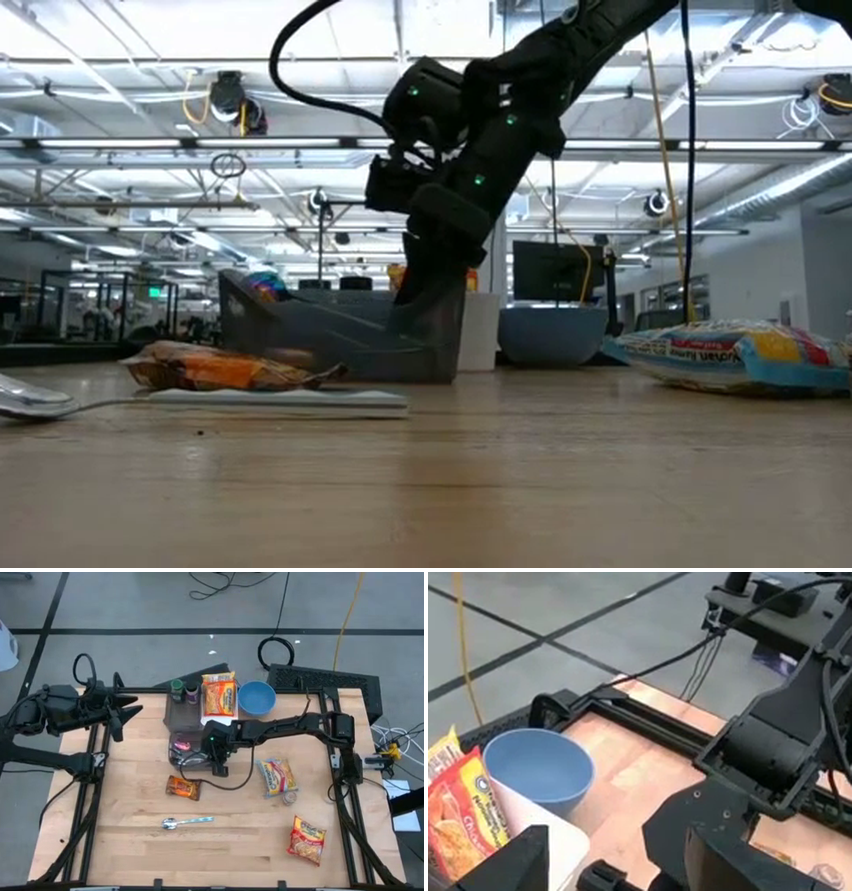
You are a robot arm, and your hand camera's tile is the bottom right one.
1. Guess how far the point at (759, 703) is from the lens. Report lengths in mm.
I'd estimate 394 millimeters.
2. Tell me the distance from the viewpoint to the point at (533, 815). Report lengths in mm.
It's about 530 millimeters away.
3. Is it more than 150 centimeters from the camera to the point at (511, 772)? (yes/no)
no
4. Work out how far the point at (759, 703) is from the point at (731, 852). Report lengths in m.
~0.317 meters
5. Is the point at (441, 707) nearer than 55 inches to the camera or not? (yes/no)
no
